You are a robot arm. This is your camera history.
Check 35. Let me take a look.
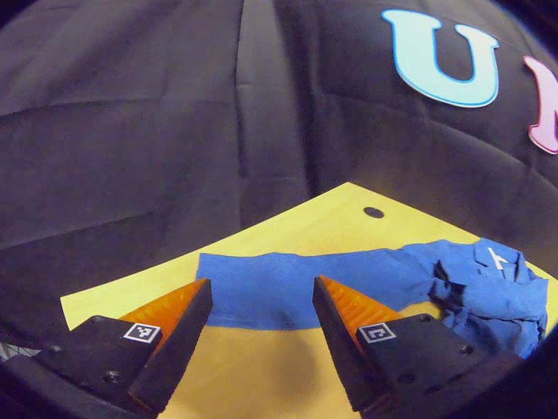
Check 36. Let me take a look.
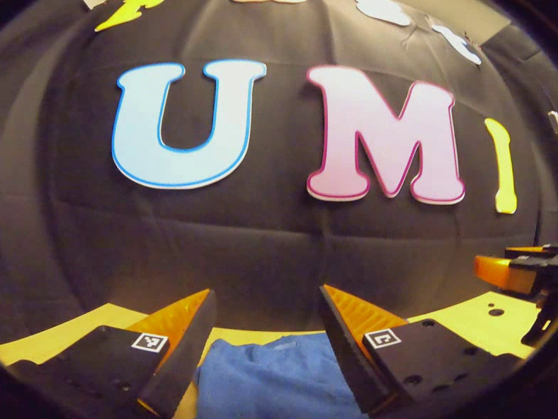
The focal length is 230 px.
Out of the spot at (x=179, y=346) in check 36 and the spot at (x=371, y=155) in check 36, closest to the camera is the spot at (x=179, y=346) in check 36.
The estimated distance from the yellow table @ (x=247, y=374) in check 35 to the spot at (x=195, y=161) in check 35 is 61.6 cm.
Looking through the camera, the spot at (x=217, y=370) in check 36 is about 27.9 cm away.
